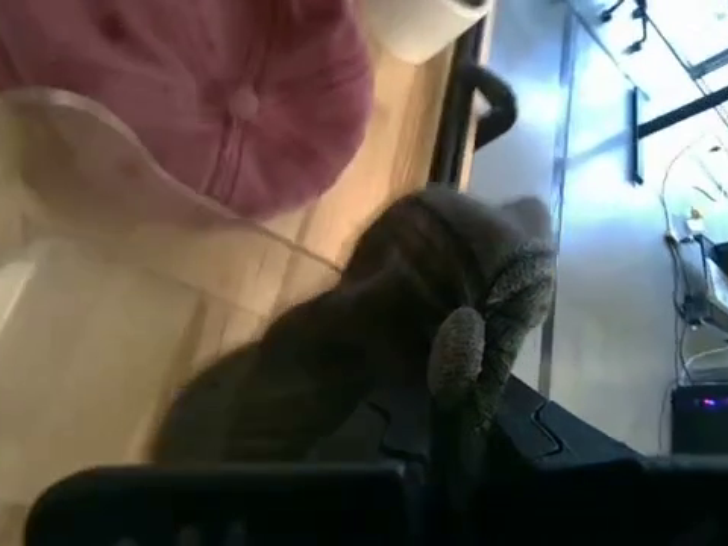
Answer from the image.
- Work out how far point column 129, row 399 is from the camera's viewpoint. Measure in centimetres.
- 25.4cm
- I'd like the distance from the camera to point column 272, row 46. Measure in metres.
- 0.273m
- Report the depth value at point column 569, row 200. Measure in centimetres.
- 232.8cm
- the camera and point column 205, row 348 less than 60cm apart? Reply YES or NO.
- YES
